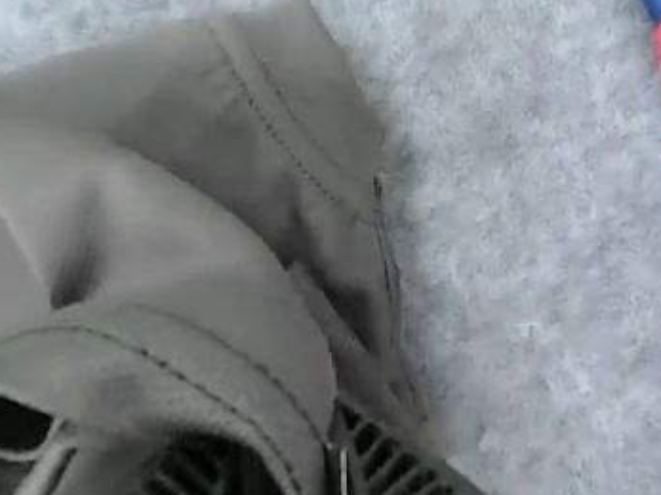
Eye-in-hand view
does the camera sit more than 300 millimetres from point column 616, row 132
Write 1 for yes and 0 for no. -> 0
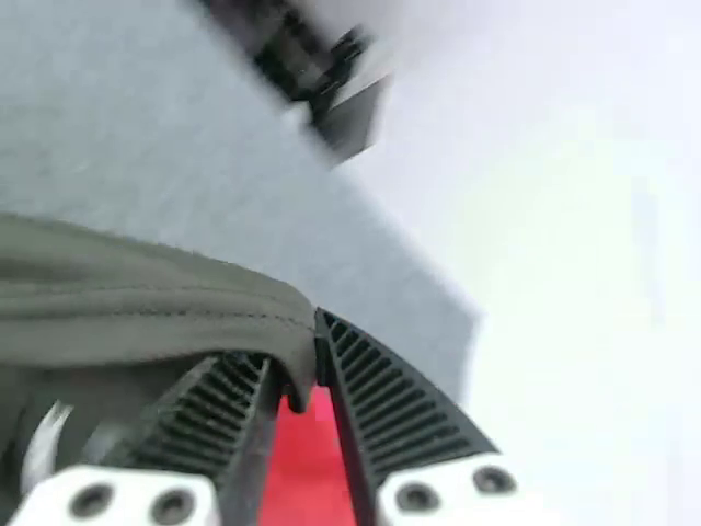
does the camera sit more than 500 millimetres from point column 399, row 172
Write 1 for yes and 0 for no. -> 1
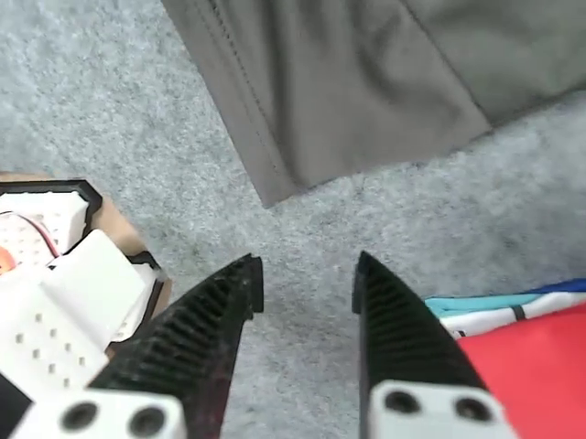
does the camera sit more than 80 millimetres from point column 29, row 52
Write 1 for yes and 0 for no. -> 1
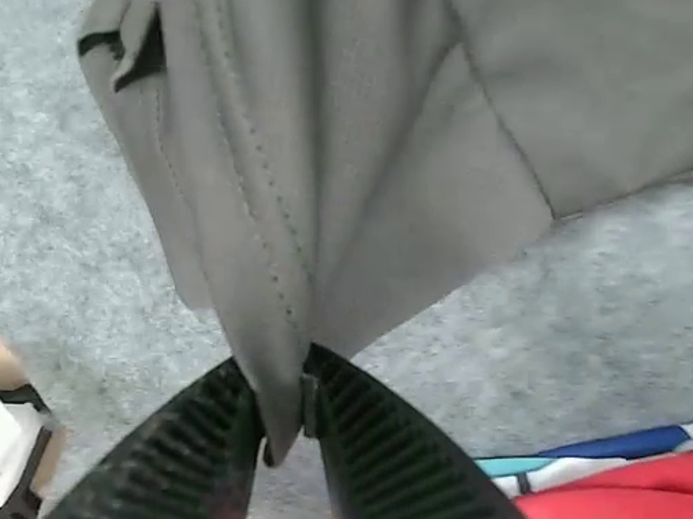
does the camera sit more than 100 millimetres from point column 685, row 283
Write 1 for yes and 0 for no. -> 1
